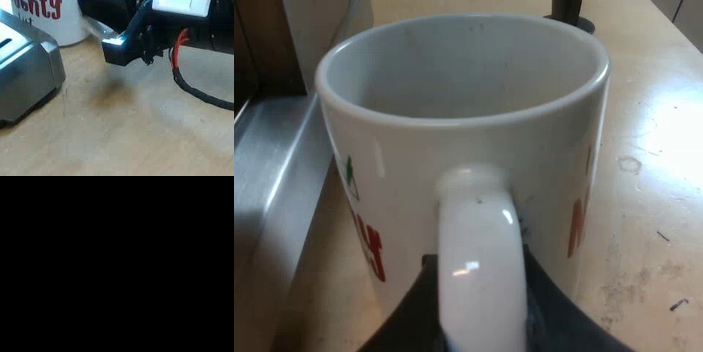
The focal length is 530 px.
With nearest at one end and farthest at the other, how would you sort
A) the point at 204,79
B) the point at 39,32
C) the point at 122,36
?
1. the point at 122,36
2. the point at 39,32
3. the point at 204,79

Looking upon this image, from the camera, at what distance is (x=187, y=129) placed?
1.590 ft

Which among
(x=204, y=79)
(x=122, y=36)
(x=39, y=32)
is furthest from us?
(x=204, y=79)

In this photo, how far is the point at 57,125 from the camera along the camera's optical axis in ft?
1.538

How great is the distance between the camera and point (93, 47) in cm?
55.5

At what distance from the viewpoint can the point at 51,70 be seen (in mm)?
469

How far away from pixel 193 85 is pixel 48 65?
151 millimetres

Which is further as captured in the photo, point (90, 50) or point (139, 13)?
point (90, 50)

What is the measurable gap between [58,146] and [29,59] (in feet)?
0.244

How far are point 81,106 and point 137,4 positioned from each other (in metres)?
0.104

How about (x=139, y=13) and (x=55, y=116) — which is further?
(x=55, y=116)

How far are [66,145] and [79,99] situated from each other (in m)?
0.059

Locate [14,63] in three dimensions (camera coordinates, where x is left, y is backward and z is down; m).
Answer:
(0.079, -0.436, -0.018)

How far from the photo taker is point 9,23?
1.558 ft

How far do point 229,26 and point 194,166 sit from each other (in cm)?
12.6

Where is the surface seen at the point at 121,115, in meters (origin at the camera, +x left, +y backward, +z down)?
(-0.004, -0.488, 0.025)

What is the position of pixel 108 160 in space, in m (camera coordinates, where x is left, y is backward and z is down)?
(0.007, -0.445, 0.061)

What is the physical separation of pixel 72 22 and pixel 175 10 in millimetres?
139

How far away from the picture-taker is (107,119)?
48.2 centimetres

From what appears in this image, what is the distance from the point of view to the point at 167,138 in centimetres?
47.3

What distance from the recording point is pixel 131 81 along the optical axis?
52.4 cm

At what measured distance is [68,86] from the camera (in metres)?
0.507

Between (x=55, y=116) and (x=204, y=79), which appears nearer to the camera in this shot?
(x=55, y=116)
